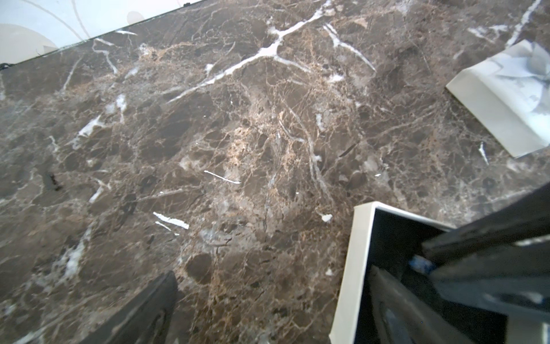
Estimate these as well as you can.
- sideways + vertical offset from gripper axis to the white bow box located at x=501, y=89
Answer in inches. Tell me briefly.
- Go 6.8 inches to the right and 2.9 inches up.
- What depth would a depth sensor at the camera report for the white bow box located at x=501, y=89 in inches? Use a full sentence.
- As far as I can tell, the white bow box located at x=501, y=89 is 5.7 inches from the camera.
